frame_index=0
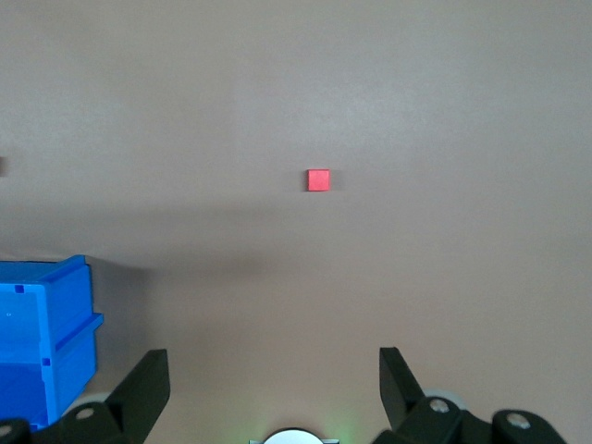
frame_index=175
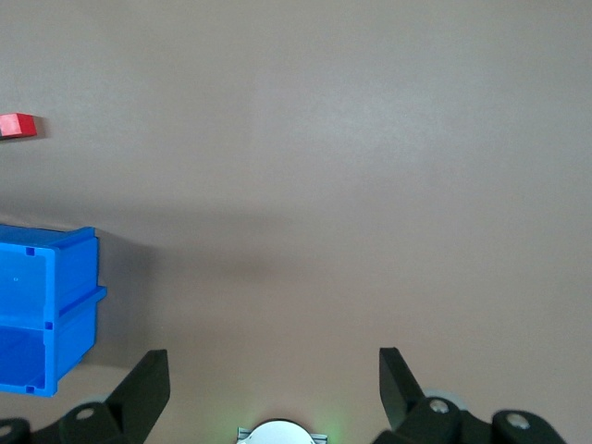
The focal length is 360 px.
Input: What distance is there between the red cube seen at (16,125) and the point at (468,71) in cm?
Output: 78.1
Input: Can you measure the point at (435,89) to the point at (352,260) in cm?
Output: 33.1
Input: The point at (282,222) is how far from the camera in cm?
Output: 66.1
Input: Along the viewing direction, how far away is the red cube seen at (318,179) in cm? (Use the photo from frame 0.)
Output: 60.8
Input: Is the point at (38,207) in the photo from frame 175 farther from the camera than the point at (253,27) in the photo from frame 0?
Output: Yes
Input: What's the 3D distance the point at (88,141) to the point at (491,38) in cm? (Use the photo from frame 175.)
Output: 72.2
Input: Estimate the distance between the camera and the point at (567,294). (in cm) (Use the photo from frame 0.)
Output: 67.0
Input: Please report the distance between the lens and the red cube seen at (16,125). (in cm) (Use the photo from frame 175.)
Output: 61.7
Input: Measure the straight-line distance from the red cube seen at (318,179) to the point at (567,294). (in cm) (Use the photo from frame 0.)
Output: 52.4
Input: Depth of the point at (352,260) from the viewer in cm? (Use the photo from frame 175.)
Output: 66.9
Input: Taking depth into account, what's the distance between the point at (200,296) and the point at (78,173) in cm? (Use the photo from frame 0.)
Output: 31.2
